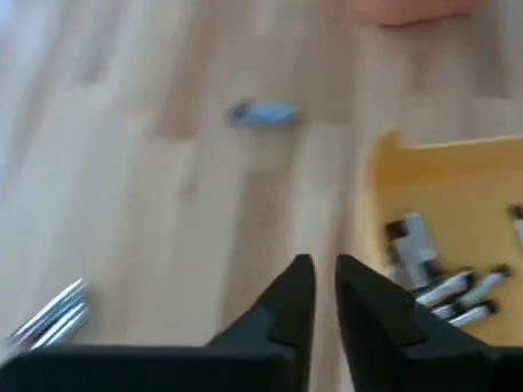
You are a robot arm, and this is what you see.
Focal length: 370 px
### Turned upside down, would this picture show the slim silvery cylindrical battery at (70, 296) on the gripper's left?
no

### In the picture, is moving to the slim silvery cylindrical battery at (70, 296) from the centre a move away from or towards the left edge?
towards

